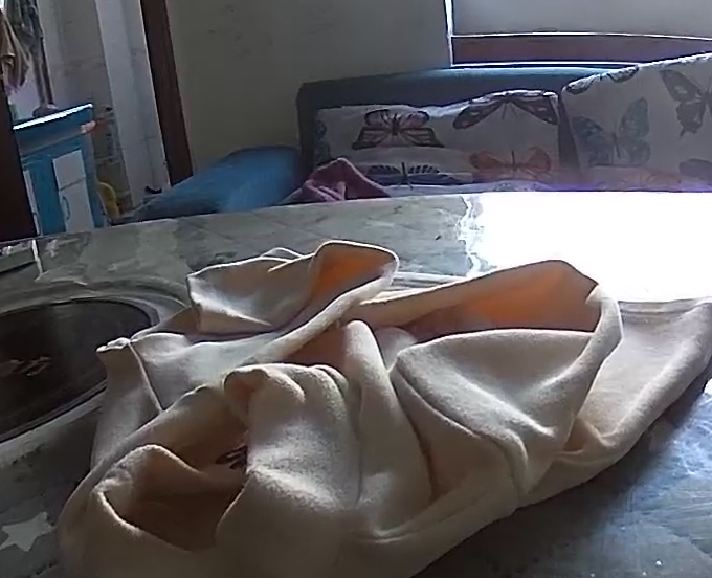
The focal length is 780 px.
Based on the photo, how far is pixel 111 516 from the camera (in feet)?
0.611

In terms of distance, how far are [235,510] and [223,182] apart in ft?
4.969

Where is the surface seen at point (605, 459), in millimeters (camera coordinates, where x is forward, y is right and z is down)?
(245, 84, 54)

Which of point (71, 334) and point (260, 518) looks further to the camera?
point (71, 334)

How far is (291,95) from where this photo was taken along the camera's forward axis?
2.181 m

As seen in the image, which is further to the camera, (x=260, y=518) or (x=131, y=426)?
(x=131, y=426)

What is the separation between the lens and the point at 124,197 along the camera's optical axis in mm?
4075

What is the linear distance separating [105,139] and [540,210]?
12.282ft

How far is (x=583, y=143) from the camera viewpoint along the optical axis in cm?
187.8

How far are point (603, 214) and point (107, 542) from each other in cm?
50.8

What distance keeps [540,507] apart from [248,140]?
2.097 meters

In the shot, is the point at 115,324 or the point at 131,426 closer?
the point at 131,426

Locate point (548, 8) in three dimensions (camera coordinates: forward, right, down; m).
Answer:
(2.573, 0.652, -1.021)

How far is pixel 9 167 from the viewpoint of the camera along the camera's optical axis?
2563 millimetres

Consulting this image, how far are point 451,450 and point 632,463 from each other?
3.34 inches

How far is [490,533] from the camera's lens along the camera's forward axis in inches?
8.81

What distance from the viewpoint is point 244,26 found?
2.142 meters

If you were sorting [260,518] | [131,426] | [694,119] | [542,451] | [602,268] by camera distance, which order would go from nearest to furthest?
[260,518]
[542,451]
[131,426]
[602,268]
[694,119]

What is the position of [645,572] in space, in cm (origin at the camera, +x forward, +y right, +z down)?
(19.7, 8.2, 7.7)

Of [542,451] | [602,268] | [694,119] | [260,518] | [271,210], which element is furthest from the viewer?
[694,119]

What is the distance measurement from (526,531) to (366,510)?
2.36 inches

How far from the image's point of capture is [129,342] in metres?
0.337

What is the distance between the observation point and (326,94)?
2.082m
